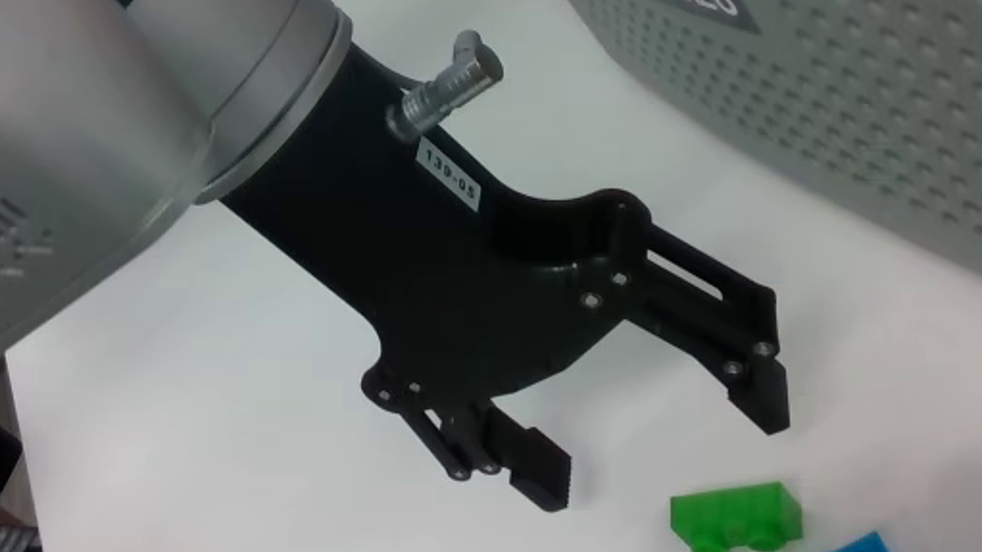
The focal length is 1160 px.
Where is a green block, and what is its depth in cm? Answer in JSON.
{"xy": [738, 518], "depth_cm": 30.9}
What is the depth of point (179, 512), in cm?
48.0
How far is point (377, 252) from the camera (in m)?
0.263
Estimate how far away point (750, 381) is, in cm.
30.0
